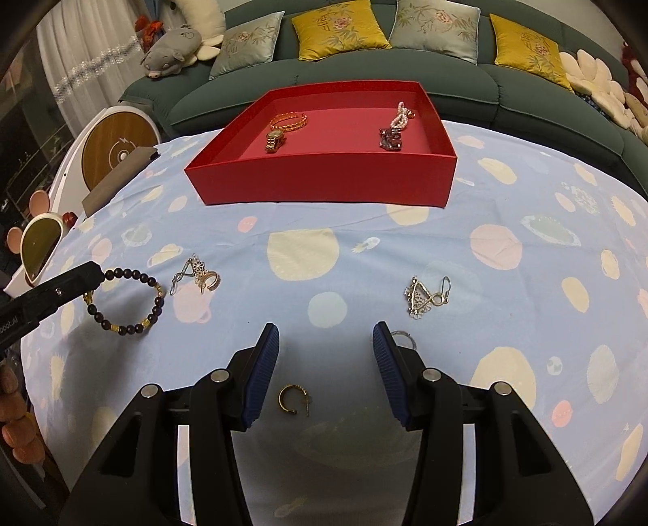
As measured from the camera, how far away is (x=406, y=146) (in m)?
0.253

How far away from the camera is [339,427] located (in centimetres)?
11.1

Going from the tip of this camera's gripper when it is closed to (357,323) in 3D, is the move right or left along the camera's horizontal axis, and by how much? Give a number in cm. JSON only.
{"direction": "right", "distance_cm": 1.9}

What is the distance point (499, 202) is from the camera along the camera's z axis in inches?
7.20

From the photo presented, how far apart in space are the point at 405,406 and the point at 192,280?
0.184 meters

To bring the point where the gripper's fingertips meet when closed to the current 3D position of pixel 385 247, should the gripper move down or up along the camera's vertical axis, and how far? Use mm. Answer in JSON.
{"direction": "up", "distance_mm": 47}

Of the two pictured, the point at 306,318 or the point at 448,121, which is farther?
the point at 448,121

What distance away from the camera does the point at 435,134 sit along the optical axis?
210mm

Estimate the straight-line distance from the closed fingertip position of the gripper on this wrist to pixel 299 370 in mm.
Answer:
30

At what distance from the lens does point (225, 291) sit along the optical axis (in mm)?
175

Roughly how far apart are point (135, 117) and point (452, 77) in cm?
133.6

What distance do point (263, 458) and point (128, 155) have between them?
67.0 centimetres

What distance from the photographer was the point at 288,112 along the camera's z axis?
36.4 centimetres

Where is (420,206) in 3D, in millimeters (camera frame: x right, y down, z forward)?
(80, -47, 193)

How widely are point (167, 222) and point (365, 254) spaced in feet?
0.746

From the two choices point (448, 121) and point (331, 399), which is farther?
point (448, 121)

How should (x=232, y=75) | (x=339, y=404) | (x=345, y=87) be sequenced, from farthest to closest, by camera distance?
1. (x=232, y=75)
2. (x=345, y=87)
3. (x=339, y=404)

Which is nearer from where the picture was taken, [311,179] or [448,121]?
[311,179]

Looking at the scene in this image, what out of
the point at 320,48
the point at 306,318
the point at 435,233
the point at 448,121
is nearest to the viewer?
the point at 306,318

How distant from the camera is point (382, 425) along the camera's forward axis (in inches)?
4.23

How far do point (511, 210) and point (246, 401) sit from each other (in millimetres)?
240

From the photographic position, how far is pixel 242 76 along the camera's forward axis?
0.824 metres

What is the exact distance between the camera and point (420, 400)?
0.211 ft

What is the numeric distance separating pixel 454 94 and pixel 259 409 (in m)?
0.893

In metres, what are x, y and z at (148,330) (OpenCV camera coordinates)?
(-0.145, 0.057, 0.164)

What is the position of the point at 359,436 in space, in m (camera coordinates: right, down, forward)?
(0.018, 0.091, 0.106)

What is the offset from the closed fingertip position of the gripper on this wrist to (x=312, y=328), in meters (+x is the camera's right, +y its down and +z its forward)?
(-0.008, 0.004, 0.019)
